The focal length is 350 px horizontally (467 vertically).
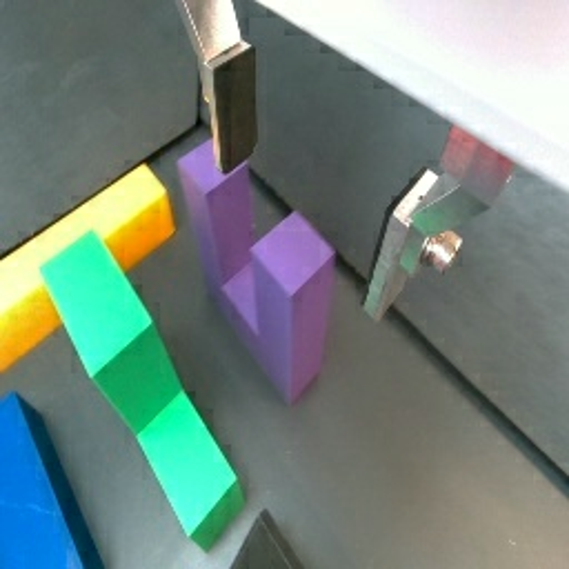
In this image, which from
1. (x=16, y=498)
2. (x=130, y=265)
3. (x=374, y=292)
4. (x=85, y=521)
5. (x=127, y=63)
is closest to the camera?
(x=374, y=292)

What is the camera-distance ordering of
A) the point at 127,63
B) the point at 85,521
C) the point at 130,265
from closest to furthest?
the point at 85,521 → the point at 130,265 → the point at 127,63

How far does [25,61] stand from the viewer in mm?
299

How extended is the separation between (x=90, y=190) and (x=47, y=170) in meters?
0.036

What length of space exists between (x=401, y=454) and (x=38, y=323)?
0.883ft

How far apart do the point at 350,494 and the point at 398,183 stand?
0.561 feet

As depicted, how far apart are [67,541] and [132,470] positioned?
1.91 inches

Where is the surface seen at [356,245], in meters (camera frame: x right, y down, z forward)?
(0.064, -0.025, 0.282)

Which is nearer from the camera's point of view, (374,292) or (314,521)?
(374,292)

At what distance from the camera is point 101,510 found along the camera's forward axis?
212 millimetres

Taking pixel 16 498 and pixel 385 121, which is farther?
pixel 385 121

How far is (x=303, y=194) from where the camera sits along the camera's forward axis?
1.024ft

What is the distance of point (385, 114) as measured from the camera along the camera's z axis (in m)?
0.271

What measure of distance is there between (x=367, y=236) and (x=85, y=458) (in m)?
0.235

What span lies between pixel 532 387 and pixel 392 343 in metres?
0.089

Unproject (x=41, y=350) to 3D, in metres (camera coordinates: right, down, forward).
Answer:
(-0.181, 0.036, 0.263)

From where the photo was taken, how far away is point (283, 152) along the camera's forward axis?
32.5 centimetres

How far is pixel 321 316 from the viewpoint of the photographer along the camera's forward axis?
20.1 cm

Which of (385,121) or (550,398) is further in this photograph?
(385,121)

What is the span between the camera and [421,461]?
0.224 meters

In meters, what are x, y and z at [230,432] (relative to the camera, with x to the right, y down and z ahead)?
(-0.032, 0.073, 0.234)

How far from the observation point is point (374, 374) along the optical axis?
25.2cm

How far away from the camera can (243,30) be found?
0.350 meters
